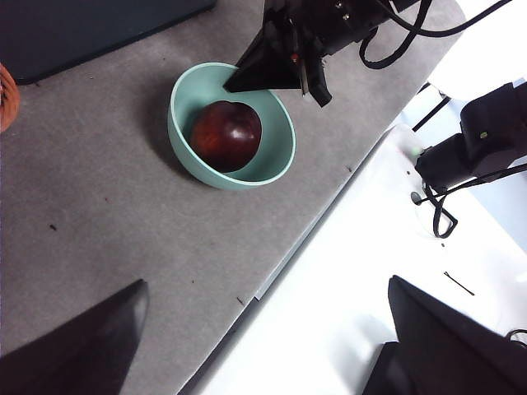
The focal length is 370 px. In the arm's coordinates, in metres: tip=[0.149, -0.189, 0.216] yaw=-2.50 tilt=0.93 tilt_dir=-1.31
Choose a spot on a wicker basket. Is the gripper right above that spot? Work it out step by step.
Wicker basket: at (10, 96)
Spot straight below the gripper: (154, 348)
Error right in the picture: about -0.121 m
Error up in the picture: about 0.134 m
Picture right, in the arm's axes = (cos(yaw), sin(yaw)) = (cos(-2.50), sin(-2.50)) = (-0.801, -0.598)
Picture up, in the arm's axes = (-sin(yaw), cos(yaw)) = (0.598, -0.801)
Move = error right * picture right + error up * picture up = -0.121 * (-0.801, -0.598) + 0.134 * (0.598, -0.801) = (0.177, -0.035) m
New position = tip + move = (0.149, -0.189) + (0.177, -0.035) = (0.326, -0.224) m
Distance to move = sqrt(0.177^2 + (-0.035)^2) = 0.180 m
Lined up (within 0.02 m)? 0.180 >= 0.02, so no
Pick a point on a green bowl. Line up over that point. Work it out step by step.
Green bowl: at (198, 88)
Spot straight below the gripper: (154, 348)
Error right in the picture: about 0.003 m
Error up in the picture: about 0.221 m
Picture right, in the arm's axes = (cos(yaw), sin(yaw)) = (cos(-2.50), sin(-2.50)) = (-0.801, -0.598)
Picture up, in the arm's axes = (-sin(yaw), cos(yaw)) = (0.598, -0.801)
Move = error right * picture right + error up * picture up = 0.003 * (-0.801, -0.598) + 0.221 * (0.598, -0.801) = (0.130, -0.179) m
New position = tip + move = (0.149, -0.189) + (0.130, -0.179) = (0.279, -0.368) m
Distance to move = sqrt(0.130^2 + (-0.179)^2) = 0.221 m
Lined up already (within 0.02 m)? 0.221 >= 0.02, so no
